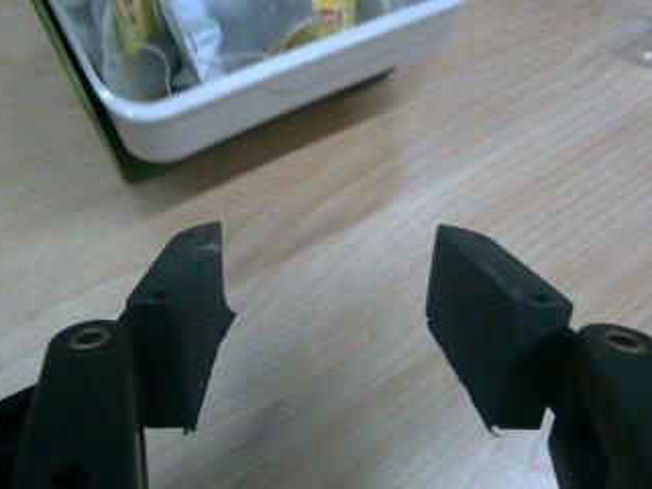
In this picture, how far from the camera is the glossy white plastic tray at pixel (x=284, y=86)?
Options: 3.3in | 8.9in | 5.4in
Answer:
5.4in
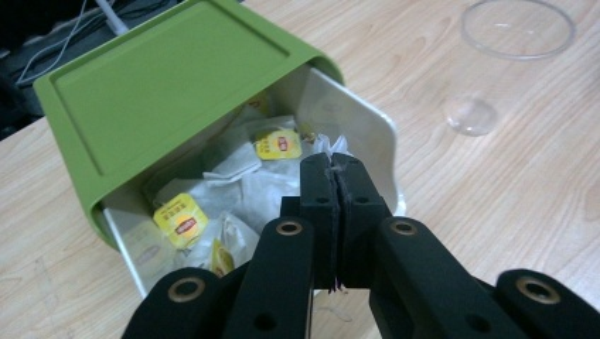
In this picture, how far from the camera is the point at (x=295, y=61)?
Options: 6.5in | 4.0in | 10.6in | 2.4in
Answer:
6.5in
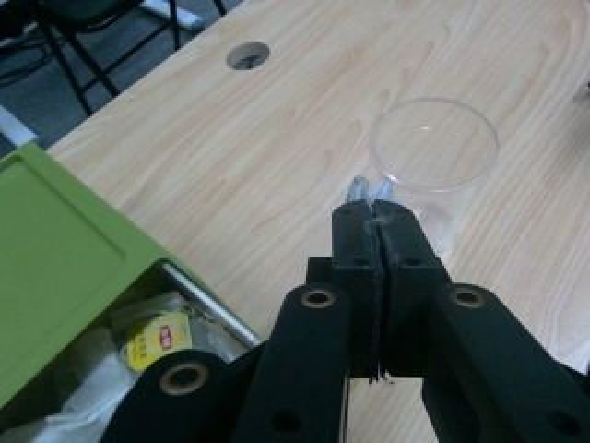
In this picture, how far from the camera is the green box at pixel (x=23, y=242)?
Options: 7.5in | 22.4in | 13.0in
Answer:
7.5in
